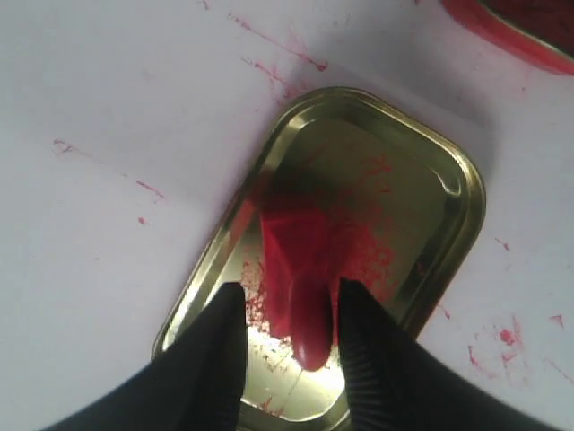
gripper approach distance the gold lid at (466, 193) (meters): 0.054
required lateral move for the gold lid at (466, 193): right
